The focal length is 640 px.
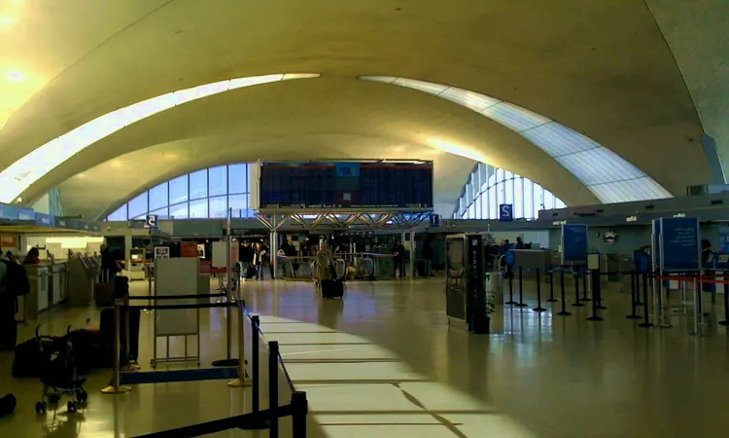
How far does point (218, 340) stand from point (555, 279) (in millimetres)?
17575

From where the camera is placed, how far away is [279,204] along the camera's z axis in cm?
2503

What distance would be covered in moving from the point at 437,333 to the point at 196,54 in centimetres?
1315

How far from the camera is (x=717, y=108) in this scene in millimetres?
19984

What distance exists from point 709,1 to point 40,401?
55.6 feet

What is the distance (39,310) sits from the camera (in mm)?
13594

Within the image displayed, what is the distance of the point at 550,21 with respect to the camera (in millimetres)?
20172

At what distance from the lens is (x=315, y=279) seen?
24.1m

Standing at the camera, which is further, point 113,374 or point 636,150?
point 636,150

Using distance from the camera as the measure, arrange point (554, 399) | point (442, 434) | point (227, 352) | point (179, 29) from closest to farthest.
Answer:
point (442, 434), point (554, 399), point (227, 352), point (179, 29)

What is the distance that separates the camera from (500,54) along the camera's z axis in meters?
23.9

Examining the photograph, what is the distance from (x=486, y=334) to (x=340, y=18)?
1271cm

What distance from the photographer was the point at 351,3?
61.4 feet

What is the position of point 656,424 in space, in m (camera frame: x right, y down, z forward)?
(2.40, 1.69, 5.29)

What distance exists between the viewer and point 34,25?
1272 cm

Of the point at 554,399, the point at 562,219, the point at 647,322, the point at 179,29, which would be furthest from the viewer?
the point at 562,219

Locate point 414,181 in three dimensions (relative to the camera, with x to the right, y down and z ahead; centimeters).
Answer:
(203, -152, 2616)

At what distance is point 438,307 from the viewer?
15336mm

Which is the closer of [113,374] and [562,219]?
[113,374]

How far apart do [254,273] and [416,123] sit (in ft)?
49.6

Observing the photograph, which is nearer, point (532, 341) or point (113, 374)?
point (113, 374)

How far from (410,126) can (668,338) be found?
31674 mm

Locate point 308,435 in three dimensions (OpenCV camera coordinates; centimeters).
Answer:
(-45, 172, 514)
